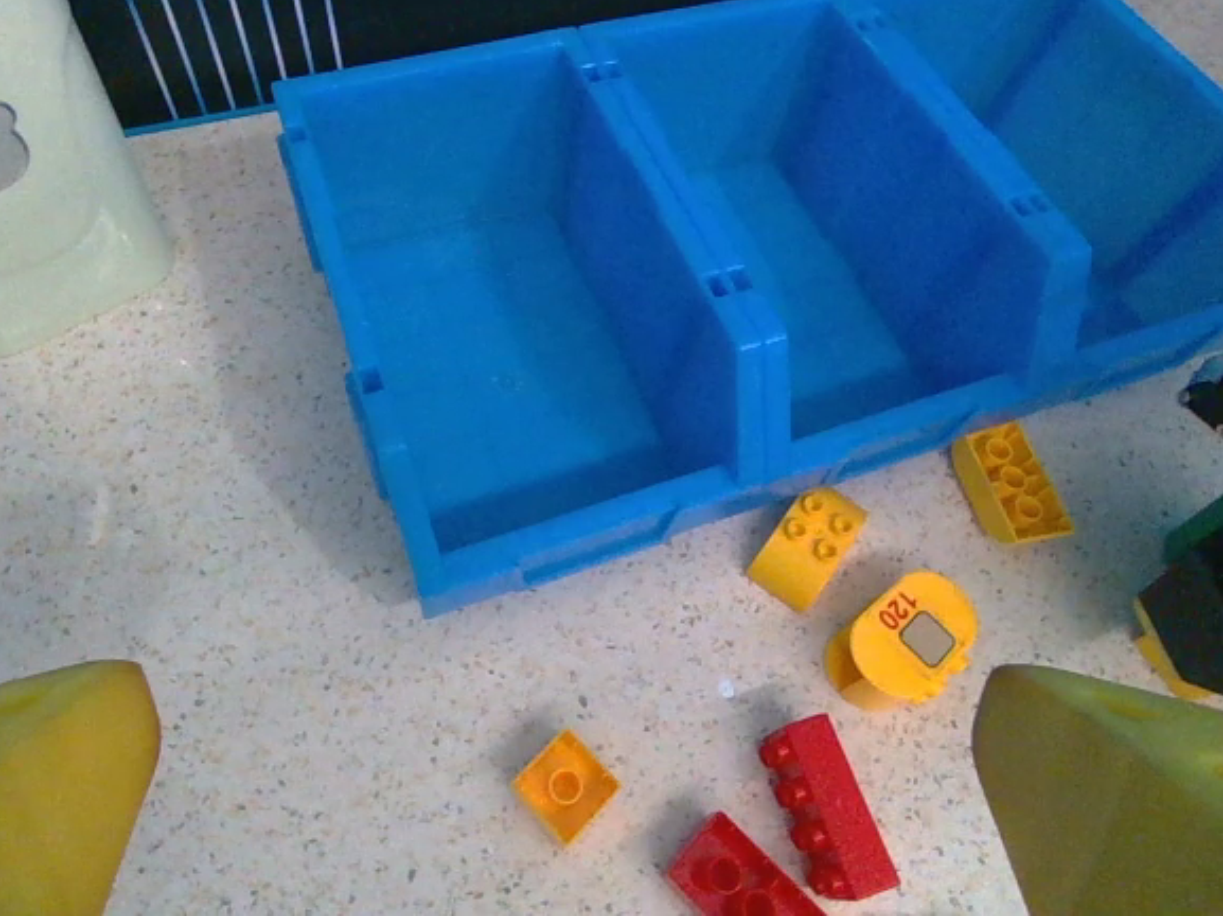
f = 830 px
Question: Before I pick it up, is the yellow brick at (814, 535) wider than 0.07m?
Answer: no

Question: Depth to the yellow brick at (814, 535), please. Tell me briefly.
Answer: The yellow brick at (814, 535) sits 0.382m from the camera.

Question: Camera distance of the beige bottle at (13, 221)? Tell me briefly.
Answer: The depth at the beige bottle at (13, 221) is 0.368m.

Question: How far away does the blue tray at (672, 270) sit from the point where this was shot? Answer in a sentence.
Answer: In this image, the depth of the blue tray at (672, 270) is roughly 0.357m.

